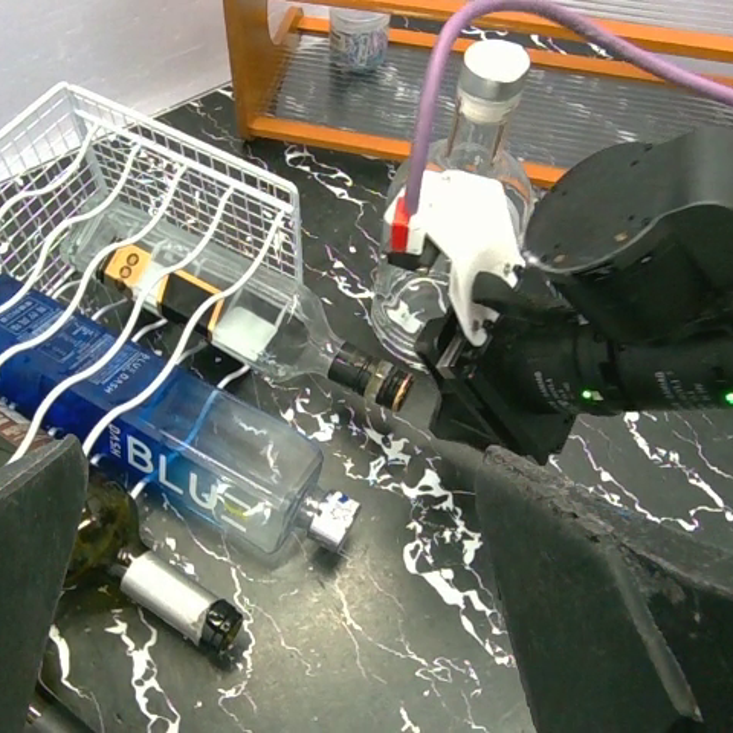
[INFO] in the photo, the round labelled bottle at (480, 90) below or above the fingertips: above
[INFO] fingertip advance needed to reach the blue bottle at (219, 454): 0.138 metres
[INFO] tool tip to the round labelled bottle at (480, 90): 0.265 metres
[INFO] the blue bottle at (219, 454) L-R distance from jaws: 0.038 metres left
